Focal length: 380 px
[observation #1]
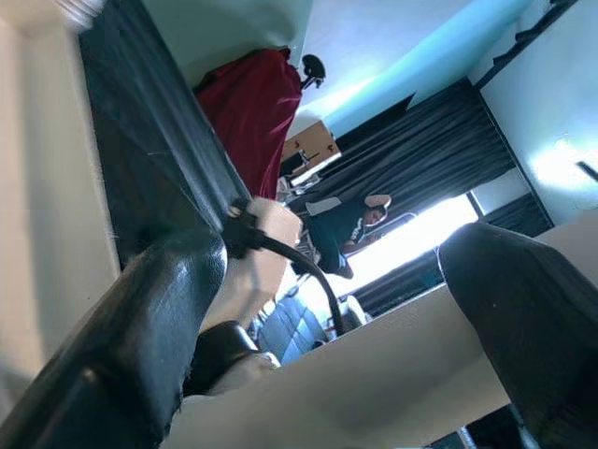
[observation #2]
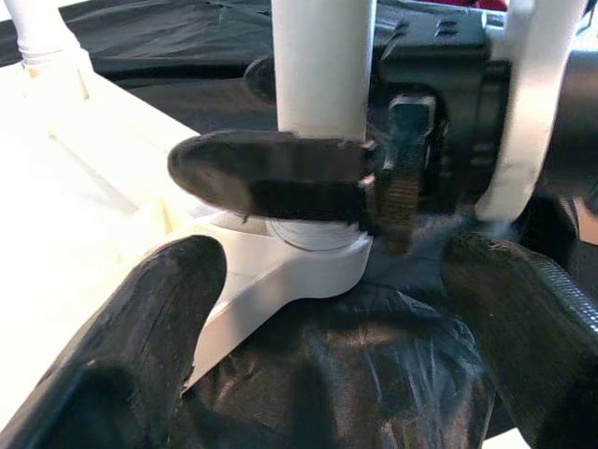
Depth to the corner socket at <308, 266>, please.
About 0.170 m.
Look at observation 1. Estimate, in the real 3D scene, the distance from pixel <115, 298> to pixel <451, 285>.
My estimate is 0.081 m.
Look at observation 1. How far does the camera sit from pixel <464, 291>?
Approximately 0.094 m.
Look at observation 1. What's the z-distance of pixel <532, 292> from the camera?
About 0.068 m.
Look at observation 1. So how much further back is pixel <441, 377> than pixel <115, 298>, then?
Estimated 0.029 m.
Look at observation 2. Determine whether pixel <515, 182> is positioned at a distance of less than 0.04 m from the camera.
No
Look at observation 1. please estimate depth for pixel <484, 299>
About 0.084 m.
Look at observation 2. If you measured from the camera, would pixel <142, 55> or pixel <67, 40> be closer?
Pixel <67, 40>.
